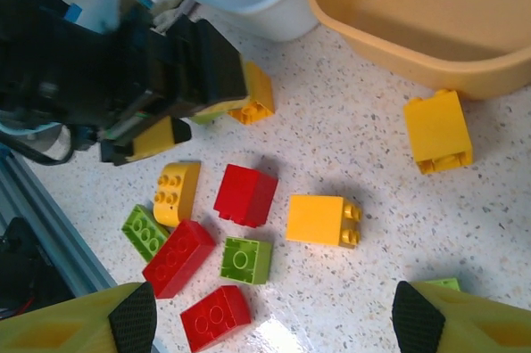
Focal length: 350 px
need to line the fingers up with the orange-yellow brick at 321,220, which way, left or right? For the orange-yellow brick at 321,220, it's right.
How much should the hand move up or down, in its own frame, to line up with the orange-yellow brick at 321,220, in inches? It's 2.3 in down.
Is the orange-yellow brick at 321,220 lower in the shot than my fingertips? No.
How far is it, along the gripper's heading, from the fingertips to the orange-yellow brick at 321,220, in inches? That'd be 4.8 in.
